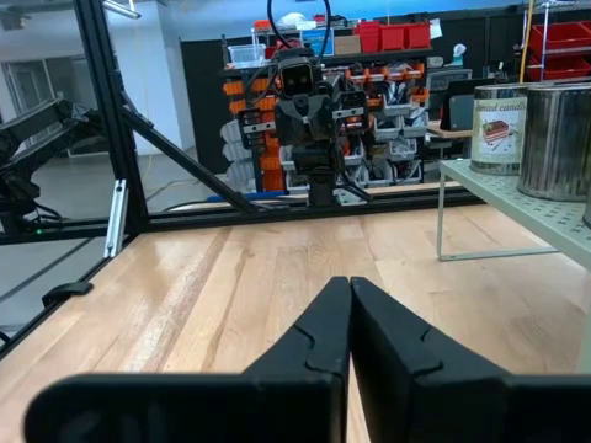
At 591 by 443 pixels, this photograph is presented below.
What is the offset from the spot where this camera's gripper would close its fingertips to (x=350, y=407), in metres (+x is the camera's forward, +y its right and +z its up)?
(0.198, 0.029, -0.125)

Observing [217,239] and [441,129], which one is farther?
[441,129]

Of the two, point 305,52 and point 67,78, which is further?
point 67,78

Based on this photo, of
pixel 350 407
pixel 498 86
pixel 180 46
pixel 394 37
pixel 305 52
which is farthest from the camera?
pixel 180 46

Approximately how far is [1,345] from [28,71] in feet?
15.166

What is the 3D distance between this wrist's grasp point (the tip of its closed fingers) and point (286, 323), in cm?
33.5

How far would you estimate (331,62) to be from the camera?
212.5cm

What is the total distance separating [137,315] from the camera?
0.476 metres

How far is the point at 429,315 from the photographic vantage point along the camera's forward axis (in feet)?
1.358

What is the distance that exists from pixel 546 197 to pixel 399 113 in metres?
2.012

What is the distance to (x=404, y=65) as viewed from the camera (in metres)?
2.181

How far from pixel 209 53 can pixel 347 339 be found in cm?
406.9

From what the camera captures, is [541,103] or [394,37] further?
[394,37]

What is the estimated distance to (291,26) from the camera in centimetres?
308.6

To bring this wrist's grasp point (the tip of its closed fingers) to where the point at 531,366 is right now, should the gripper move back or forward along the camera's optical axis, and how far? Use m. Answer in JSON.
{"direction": "forward", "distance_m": 0.217}

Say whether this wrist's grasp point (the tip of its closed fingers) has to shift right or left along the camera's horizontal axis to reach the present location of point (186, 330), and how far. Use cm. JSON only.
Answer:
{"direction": "left", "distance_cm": 13.2}

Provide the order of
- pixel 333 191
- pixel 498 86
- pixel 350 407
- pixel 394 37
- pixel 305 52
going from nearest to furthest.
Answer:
pixel 350 407 < pixel 498 86 < pixel 305 52 < pixel 333 191 < pixel 394 37

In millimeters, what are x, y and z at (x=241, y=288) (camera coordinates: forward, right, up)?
(517, -68, -86)

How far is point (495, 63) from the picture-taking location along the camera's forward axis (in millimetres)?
3666

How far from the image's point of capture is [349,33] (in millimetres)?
2122

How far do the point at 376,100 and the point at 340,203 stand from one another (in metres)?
1.655

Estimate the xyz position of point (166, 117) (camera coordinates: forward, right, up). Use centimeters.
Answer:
(424.1, -134.7, 109.2)

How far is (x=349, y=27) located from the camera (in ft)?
6.948

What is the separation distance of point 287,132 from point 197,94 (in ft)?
11.844

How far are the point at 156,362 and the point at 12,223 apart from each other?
58.5cm

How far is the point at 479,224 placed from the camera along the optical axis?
25.20 inches

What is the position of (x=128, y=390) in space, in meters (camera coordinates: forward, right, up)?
(0.036, -0.015, -0.015)
